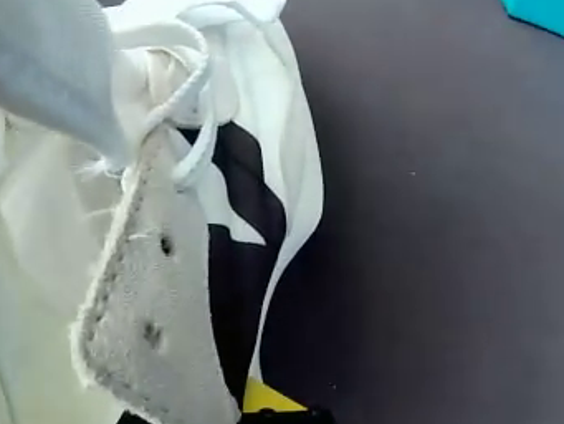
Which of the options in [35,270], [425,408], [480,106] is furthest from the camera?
[480,106]

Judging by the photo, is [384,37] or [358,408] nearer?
[358,408]

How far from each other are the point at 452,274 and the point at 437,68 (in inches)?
5.06

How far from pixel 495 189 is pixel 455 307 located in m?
0.07

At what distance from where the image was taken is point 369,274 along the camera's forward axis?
0.589 ft

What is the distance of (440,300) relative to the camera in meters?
0.17

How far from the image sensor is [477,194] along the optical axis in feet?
0.59

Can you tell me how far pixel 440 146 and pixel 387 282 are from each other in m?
0.09

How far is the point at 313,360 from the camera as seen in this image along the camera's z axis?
0.568ft

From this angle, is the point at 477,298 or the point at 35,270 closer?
the point at 35,270

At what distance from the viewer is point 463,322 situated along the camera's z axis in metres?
0.17

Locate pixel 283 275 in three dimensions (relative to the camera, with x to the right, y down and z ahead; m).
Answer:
(0.001, 0.034, 0.185)

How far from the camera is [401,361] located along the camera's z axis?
16.7 cm

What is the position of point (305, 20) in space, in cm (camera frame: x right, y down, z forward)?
(2.1, -13.5, 22.0)

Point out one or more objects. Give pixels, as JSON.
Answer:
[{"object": "soft white shoe", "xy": [57, 255]}]

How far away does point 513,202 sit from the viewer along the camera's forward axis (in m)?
0.18

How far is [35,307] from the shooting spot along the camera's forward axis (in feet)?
0.37

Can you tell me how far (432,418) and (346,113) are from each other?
0.18 m
